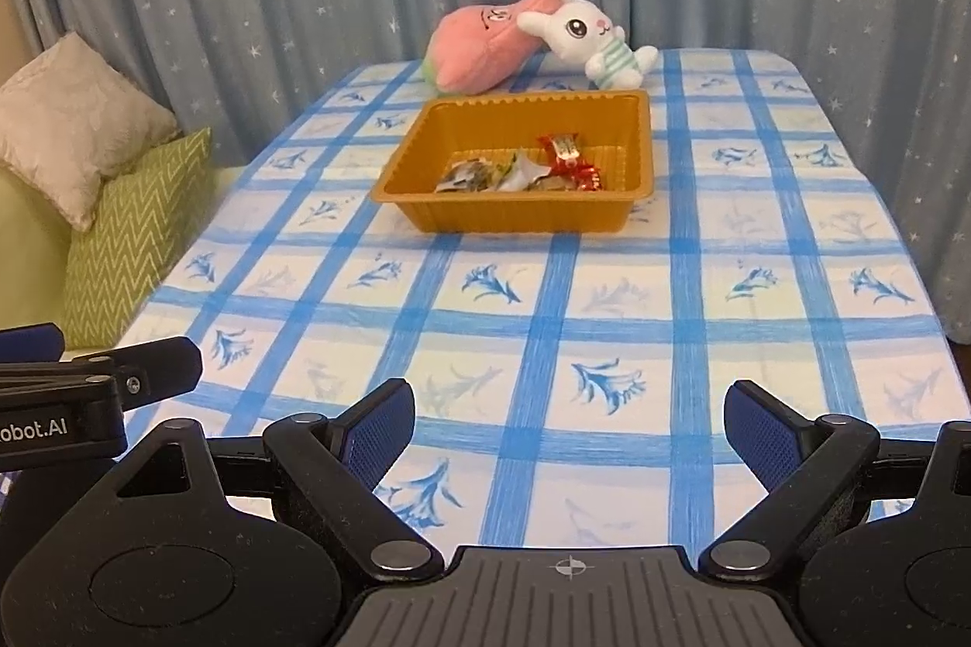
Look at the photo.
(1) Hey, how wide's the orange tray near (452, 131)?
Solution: 0.269 meters
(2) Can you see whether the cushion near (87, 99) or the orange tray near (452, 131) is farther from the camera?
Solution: the cushion
